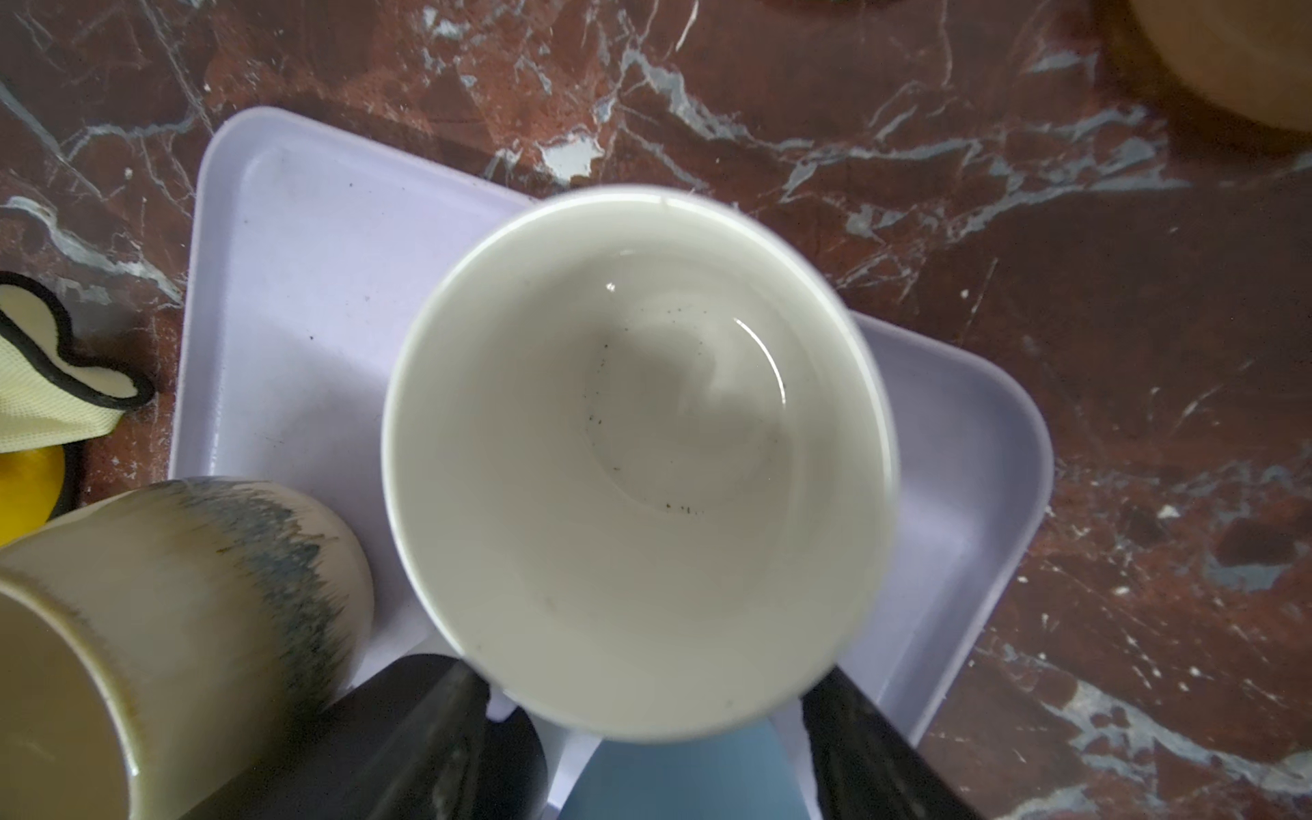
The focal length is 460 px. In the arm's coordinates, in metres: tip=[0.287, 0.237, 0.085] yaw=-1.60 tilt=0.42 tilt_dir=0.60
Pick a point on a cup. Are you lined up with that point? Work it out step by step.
Cup: at (188, 599)
Spot straight below the gripper: (633, 677)
Error right in the image ≈ -0.127 m
Error up in the image ≈ -0.002 m
Image right, in the arm's axes = (cos(yaw), sin(yaw)) = (cos(-1.60), sin(-1.60)) = (-0.029, -1.000)
Image up, in the arm's axes = (-sin(yaw), cos(yaw)) = (1.000, -0.029)
Move = error right × image right + error up × image up = -0.127 × (-0.029, -1.000) + (-0.002) × (1.000, -0.029) = (0.002, 0.127) m
New position = tip + move = (0.287, 0.237) + (0.002, 0.127) = (0.289, 0.364) m
Distance to move = √(0.002² + 0.127²) = 0.127 m
Lined up (within 0.02 m)? 0.127 ≥ 0.02, so no
